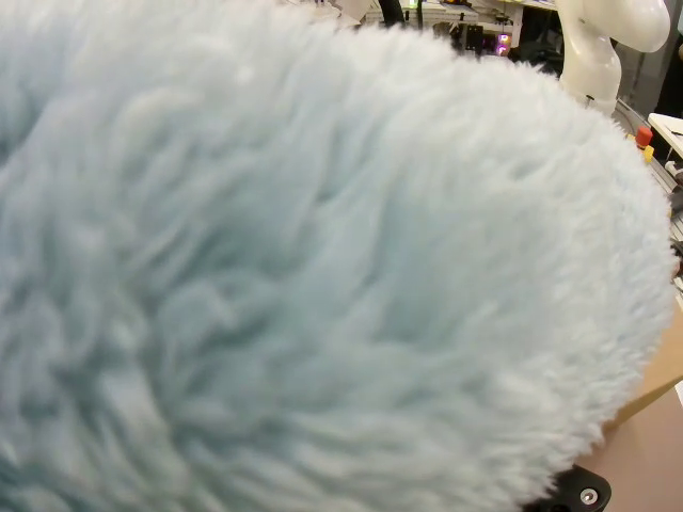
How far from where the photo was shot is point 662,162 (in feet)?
2.319

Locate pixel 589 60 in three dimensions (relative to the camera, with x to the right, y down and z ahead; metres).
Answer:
(0.412, -0.331, 0.481)

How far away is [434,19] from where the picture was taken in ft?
5.459

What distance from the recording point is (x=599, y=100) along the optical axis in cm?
51.1

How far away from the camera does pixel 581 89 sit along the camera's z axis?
519 millimetres

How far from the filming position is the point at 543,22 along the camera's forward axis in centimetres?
171.3

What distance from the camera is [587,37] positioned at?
1.542 ft

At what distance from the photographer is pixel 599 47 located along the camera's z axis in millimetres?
466

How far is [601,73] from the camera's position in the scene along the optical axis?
48.1 cm

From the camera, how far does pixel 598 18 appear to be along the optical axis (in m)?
0.416
